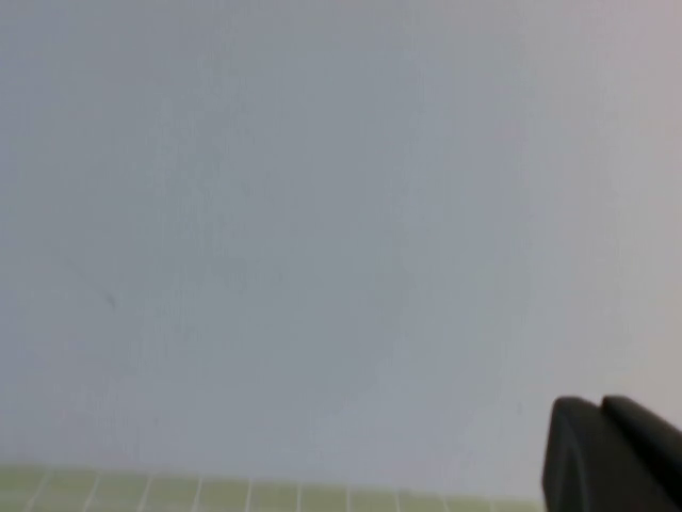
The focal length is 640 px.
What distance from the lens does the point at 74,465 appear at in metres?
0.629

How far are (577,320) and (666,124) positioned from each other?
178 mm

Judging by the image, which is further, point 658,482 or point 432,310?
point 432,310

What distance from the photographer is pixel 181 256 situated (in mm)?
550

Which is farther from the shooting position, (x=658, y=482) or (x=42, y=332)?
(x=42, y=332)

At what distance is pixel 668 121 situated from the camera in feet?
1.706

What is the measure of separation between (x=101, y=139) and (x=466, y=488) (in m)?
0.467

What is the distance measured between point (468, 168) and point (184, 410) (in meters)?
0.338

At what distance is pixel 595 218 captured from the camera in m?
0.546

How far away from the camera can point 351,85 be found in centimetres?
50.4

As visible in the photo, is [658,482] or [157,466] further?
[157,466]

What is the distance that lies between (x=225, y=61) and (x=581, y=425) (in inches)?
17.82

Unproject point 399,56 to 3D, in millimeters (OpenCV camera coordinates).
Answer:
(46, -164, 497)

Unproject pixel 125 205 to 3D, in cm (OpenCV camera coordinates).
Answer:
(-17.6, -5.3, 53.4)

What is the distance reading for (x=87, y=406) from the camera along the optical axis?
1.987 feet

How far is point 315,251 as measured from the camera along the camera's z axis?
551 mm

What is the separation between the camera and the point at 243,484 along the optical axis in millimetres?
630

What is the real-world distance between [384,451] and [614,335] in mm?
239

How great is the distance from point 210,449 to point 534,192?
14.99 inches

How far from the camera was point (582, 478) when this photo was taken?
9.5 centimetres

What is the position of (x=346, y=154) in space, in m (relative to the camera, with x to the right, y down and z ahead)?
(0.006, -0.094, 0.522)
